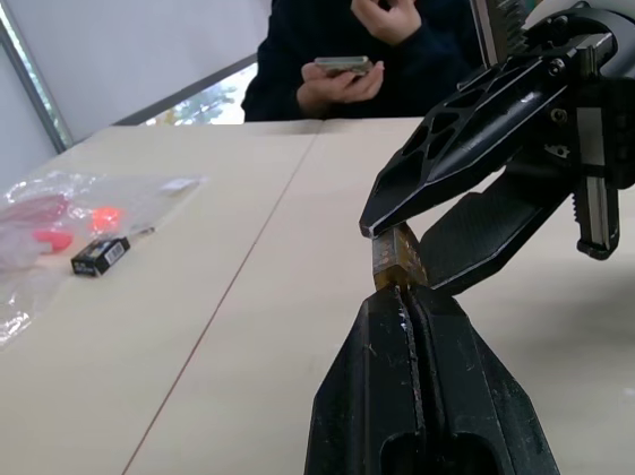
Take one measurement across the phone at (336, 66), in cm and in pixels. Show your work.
Physical size: about 7.8 cm
Endpoints: (317, 66), (371, 66)
Apparent size = 371 - 317 = 54 px
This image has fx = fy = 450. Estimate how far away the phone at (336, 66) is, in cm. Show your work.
Distance from the camera = focal length * physical size / apparent size = 450 * 7.8 / 54 = 65.0 cm
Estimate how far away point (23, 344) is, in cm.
32.3
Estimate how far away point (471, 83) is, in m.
0.127
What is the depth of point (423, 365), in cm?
6.7
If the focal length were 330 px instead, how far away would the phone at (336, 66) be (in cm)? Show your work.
Distance from the camera = focal length * physical size / apparent size = 330 * 7.8 / 54 = 47.7 cm
